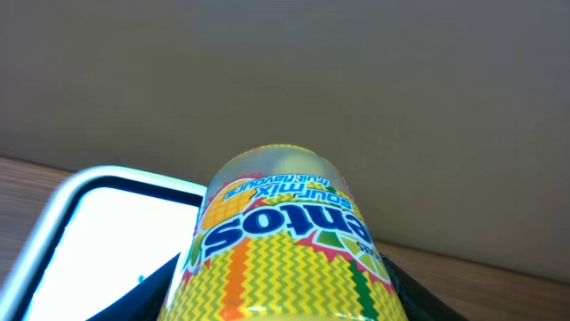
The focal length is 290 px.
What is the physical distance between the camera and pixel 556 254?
342 mm

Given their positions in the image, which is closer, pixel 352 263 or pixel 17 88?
pixel 352 263

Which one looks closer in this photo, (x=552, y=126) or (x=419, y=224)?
(x=552, y=126)

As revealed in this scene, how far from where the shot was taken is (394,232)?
323 millimetres

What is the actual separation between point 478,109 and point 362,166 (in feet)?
0.318

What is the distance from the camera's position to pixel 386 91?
0.680ft

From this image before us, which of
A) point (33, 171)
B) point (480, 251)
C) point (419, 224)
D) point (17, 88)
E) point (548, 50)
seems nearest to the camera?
point (548, 50)

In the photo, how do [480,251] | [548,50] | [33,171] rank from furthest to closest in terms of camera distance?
[480,251] > [33,171] > [548,50]

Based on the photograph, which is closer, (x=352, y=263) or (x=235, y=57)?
(x=352, y=263)

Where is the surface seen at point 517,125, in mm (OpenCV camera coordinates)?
(183, -27, 223)

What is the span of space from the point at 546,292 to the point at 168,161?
461 mm

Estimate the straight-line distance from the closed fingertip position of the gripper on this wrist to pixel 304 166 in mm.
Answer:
34

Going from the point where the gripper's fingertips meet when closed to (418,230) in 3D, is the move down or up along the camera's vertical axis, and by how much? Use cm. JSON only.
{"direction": "down", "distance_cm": 4.4}

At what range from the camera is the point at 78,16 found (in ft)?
0.579

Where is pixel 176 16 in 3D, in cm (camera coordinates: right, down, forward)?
(-6.5, -8.7, 17.5)

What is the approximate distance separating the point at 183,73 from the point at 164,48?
0.77 inches

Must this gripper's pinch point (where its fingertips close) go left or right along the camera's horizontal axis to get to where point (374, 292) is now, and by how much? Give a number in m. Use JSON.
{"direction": "right", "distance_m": 0.020}

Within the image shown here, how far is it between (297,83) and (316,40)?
32 millimetres

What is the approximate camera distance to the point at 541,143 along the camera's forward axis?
0.770 ft

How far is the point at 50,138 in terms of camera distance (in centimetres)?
24.1

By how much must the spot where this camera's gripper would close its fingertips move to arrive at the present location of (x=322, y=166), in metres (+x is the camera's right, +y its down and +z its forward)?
(0.015, -0.032, 0.010)

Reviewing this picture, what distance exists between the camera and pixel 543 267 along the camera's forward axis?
14.15 inches

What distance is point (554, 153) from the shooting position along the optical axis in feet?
0.793

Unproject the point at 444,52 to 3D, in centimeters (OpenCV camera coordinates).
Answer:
(10.6, -7.0, 18.6)

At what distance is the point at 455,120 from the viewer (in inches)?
8.74

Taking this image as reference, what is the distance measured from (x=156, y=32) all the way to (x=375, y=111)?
6.34 inches

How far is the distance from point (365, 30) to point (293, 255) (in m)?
0.162
